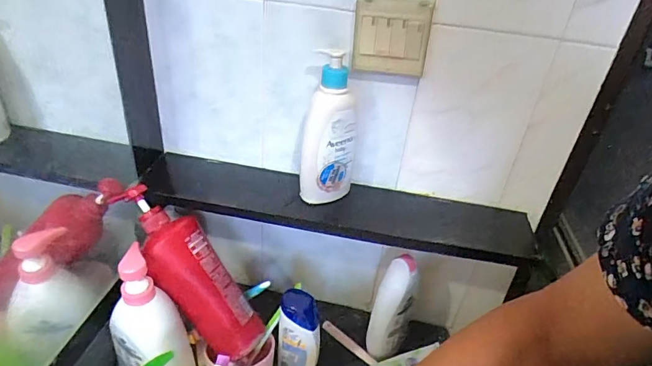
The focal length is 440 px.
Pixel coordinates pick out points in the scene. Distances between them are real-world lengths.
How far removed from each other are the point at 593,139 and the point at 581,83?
8.7cm

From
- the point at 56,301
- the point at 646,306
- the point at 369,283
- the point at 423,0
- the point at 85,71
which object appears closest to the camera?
the point at 646,306

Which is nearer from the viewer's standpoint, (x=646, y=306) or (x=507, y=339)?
(x=646, y=306)

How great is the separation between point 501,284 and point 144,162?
1.885 ft

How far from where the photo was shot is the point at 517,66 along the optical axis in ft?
1.654

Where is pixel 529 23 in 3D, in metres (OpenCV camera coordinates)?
(0.221, -0.173, 0.478)

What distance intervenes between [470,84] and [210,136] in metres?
0.362

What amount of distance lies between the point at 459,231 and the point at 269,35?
0.366 meters

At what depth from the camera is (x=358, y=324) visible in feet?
2.396

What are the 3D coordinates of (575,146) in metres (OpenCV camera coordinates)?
(0.316, -0.046, 0.556)

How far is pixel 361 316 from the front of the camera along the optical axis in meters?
0.752

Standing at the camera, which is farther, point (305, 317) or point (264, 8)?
point (305, 317)

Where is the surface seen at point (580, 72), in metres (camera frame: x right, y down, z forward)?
(0.287, -0.124, 0.495)

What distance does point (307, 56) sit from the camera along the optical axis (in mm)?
545

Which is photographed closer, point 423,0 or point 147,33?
point 423,0

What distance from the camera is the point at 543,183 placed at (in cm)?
58.8

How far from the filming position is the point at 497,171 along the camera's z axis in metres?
0.587

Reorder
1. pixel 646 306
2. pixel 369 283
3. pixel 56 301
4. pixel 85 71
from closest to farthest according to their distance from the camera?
pixel 646 306
pixel 56 301
pixel 85 71
pixel 369 283

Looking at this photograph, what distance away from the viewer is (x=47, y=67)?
620 millimetres

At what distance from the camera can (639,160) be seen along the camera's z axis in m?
0.563

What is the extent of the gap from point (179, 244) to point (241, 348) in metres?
0.164

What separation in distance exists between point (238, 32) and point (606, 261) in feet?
1.499

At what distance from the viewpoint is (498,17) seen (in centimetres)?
48.3
